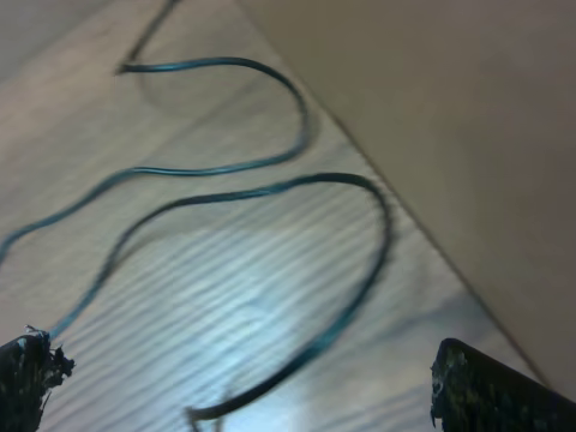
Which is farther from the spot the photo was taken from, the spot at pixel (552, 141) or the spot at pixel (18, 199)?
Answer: The spot at pixel (18, 199)
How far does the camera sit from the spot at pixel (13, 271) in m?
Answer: ~0.296 metres
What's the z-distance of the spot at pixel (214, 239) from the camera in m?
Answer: ~0.281 metres
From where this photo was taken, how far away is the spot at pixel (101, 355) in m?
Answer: ~0.270 metres
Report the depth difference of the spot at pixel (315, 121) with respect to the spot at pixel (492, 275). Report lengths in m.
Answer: ~0.047 metres
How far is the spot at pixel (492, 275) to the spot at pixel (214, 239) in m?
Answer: ~0.180 metres
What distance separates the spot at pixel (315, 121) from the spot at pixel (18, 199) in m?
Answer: ~0.259 metres
